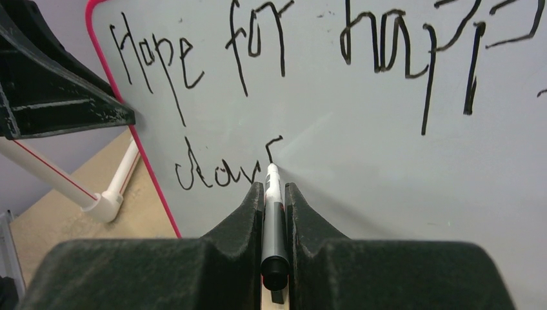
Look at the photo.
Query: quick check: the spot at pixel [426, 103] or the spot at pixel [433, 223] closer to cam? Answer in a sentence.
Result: The spot at pixel [426, 103] is closest.
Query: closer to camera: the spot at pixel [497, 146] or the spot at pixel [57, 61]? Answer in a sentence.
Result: It's the spot at pixel [497, 146].
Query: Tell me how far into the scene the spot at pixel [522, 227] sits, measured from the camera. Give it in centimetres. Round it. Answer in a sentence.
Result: That's 17 centimeters.
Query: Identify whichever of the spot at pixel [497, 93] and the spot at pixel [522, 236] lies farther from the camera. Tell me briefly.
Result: the spot at pixel [522, 236]
